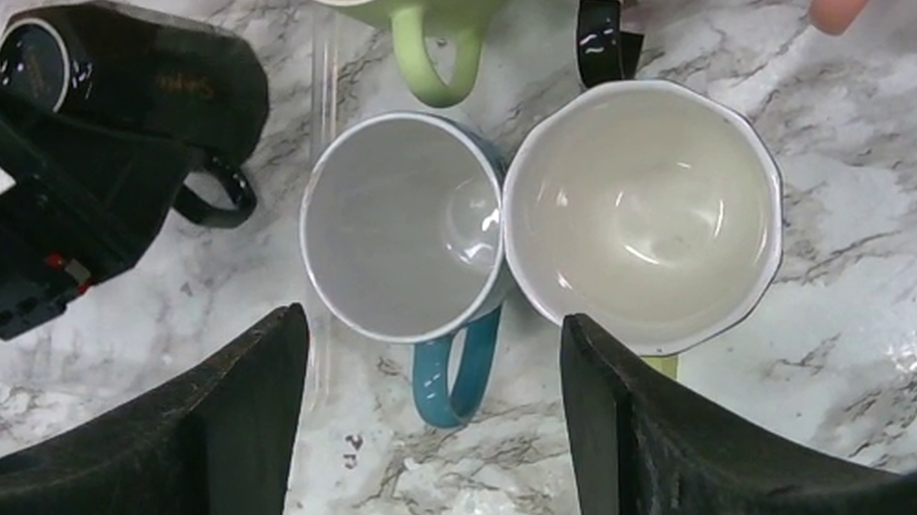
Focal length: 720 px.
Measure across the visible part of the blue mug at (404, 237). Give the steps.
True span ≈ 11.0 cm
Endpoints: (394, 114), (418, 410)
Apparent span = √((418 - 394)² + (410 - 114)²) = 297 px
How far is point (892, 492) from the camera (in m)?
0.041
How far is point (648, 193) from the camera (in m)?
0.238
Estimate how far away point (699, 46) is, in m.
0.311
